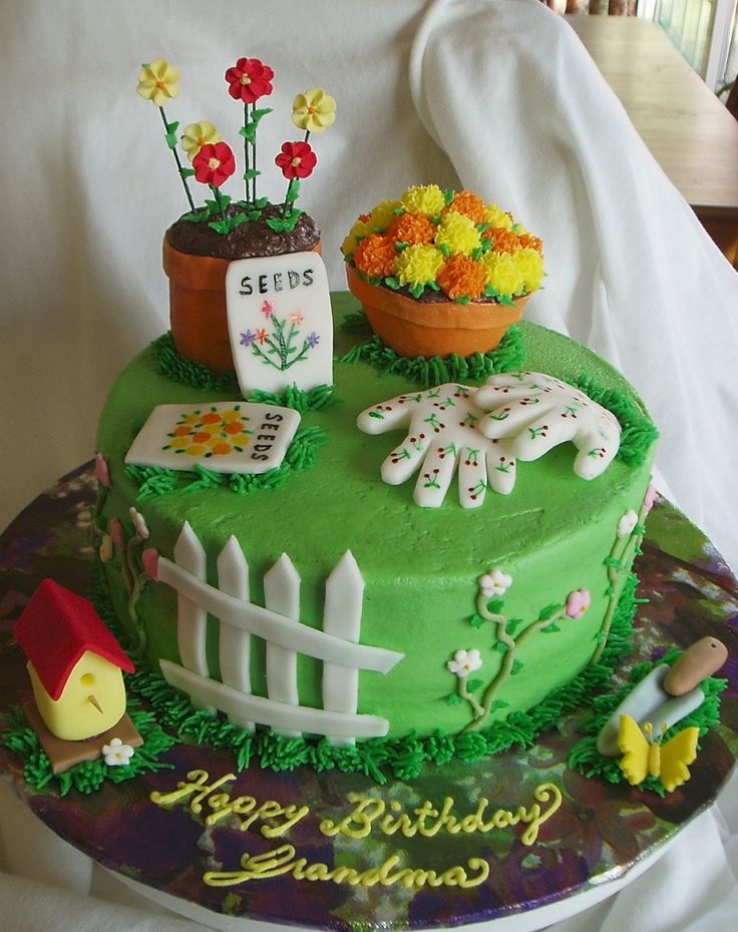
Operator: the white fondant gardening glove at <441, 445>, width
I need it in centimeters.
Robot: 6 cm.
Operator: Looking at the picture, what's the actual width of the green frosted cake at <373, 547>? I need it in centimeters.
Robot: 24 cm.
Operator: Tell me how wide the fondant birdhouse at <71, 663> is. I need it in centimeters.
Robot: 4 cm.
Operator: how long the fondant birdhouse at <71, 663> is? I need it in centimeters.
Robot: 7 cm.
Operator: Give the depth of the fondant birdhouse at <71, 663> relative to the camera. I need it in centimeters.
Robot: 79 cm.
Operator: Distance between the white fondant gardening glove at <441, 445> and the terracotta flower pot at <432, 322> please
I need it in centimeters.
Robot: 9 cm.
